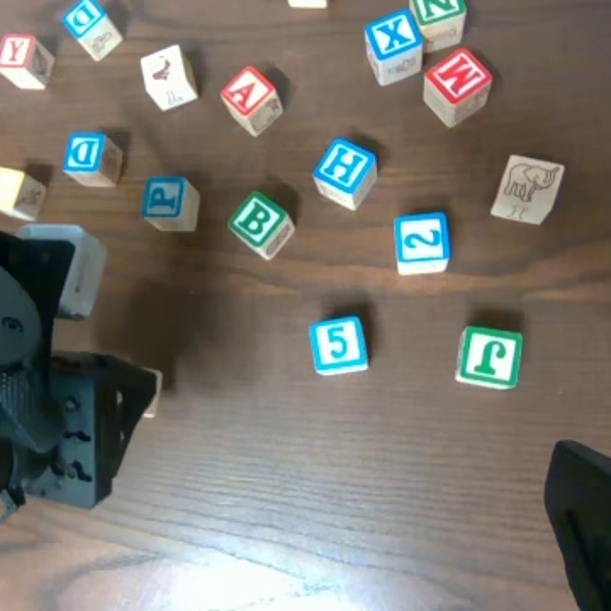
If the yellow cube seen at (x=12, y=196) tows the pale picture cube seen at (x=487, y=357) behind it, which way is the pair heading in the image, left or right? left
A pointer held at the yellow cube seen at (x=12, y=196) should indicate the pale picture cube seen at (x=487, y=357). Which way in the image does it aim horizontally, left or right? right
